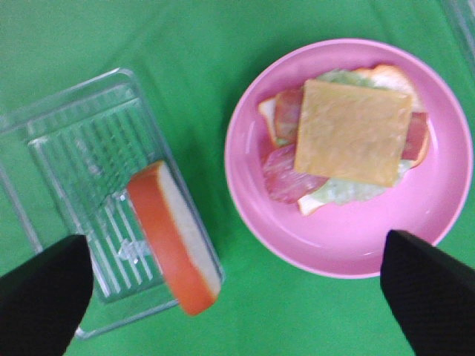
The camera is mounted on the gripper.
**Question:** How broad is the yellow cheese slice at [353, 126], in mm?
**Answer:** About 86 millimeters

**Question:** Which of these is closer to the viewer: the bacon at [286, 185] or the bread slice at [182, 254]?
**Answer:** The bread slice

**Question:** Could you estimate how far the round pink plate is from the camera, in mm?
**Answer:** About 338 millimeters

